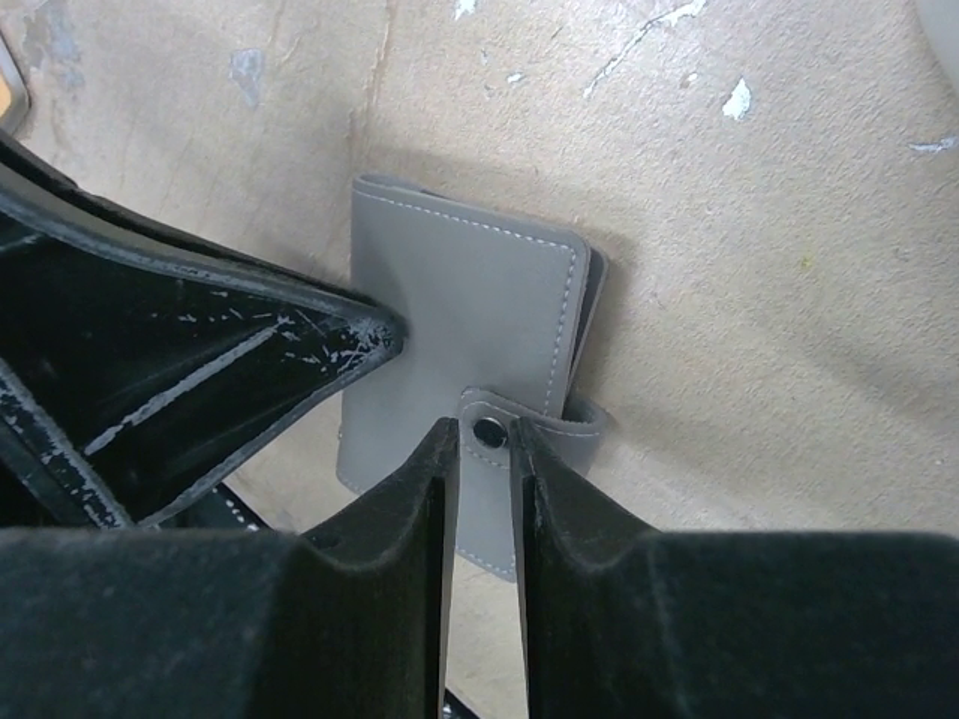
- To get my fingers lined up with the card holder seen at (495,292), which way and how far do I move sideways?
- My estimate is 0.3 cm to the right.
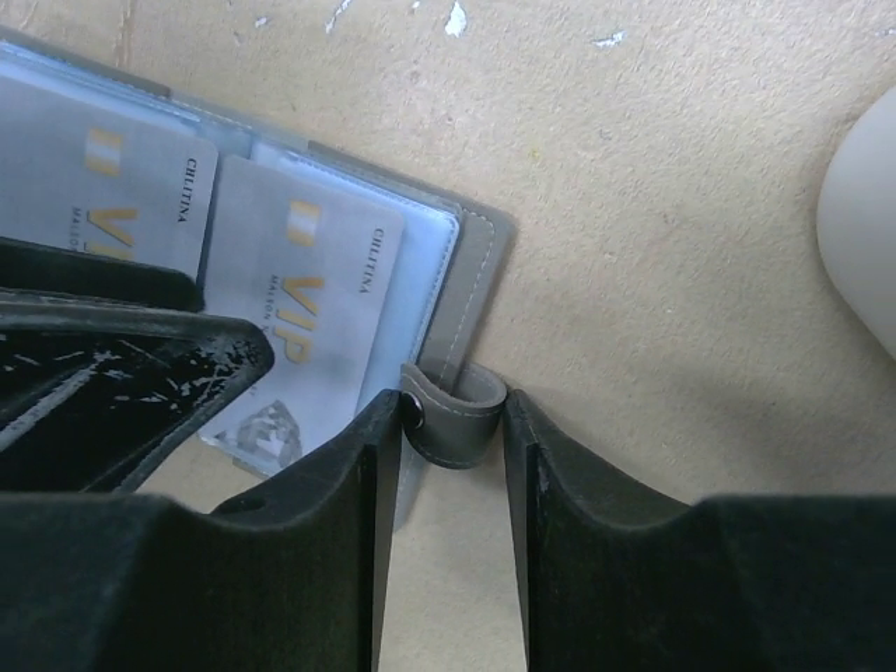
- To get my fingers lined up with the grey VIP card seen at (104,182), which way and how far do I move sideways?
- My estimate is 9.9 cm to the left.
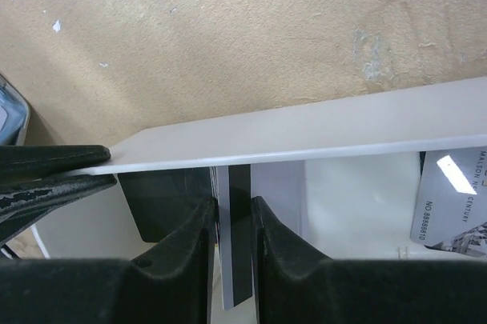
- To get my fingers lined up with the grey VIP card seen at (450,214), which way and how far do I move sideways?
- My estimate is 11.0 cm to the right.
